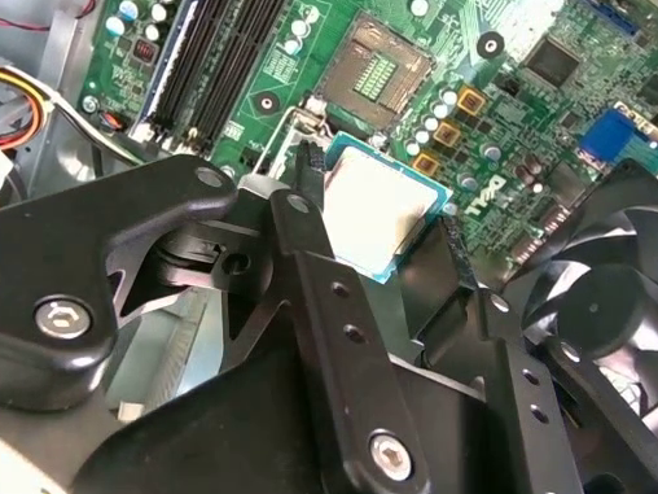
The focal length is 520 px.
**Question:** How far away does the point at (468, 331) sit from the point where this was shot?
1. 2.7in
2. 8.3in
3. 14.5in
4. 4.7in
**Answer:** 4.

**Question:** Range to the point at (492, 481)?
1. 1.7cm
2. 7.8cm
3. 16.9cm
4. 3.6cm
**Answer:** 2.

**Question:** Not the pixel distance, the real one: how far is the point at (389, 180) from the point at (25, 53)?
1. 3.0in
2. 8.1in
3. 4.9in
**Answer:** 2.

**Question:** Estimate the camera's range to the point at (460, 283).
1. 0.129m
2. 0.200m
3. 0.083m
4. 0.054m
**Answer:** 1.

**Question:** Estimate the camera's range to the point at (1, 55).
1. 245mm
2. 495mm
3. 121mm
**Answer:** 1.

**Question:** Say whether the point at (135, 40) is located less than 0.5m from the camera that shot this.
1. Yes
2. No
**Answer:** 1.

